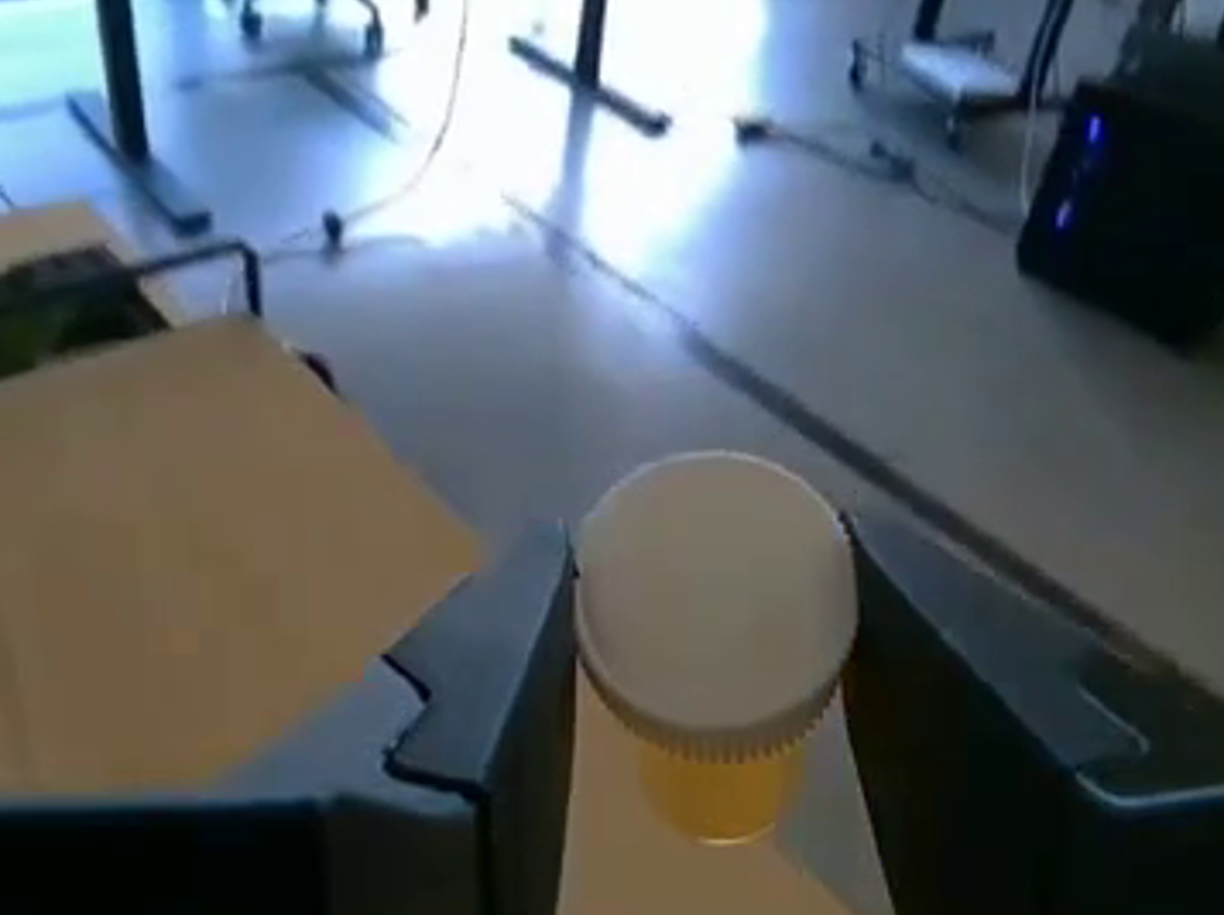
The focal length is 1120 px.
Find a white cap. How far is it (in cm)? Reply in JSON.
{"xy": [714, 577], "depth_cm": 9.6}
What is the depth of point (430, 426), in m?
2.00
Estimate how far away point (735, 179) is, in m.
2.96
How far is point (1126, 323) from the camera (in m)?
2.56
